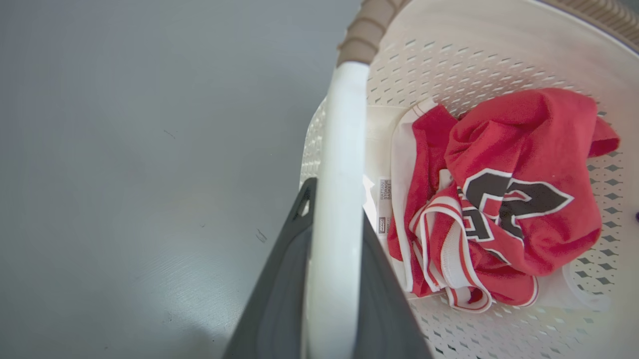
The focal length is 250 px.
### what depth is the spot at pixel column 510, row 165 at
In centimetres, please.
15.5 centimetres or so.

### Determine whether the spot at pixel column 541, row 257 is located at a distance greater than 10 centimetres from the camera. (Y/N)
Y

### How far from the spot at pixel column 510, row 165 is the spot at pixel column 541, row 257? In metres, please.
My estimate is 0.072 metres.

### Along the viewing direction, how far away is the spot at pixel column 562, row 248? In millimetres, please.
Maybe 162 millimetres.

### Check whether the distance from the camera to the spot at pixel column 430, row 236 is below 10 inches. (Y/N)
Y

